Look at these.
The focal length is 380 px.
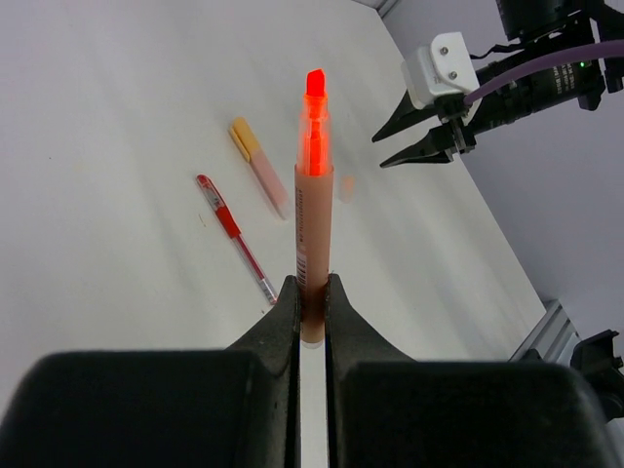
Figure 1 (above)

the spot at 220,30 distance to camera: 46.8 cm.
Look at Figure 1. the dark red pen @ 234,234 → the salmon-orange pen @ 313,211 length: 25.0 cm.
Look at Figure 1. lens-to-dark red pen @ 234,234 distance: 35.0 cm.
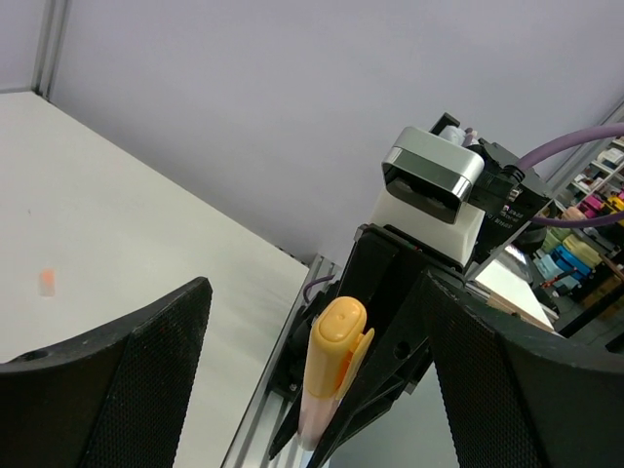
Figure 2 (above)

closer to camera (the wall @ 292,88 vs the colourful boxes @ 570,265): The wall.
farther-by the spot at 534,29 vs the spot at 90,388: 55.9 cm.
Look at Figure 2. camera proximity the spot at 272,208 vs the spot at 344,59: The spot at 344,59.
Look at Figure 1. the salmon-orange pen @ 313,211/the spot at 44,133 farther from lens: The spot at 44,133.
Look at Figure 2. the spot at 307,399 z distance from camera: 15.8 cm.
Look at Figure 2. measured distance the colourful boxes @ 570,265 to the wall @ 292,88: 433.0 cm.
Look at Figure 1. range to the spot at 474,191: 72.5 cm.
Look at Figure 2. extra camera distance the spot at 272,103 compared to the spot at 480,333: 67.7 cm.
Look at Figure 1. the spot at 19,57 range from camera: 30.4 cm.
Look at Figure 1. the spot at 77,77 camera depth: 32.6 cm.
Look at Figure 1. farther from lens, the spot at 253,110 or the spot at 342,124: The spot at 342,124.
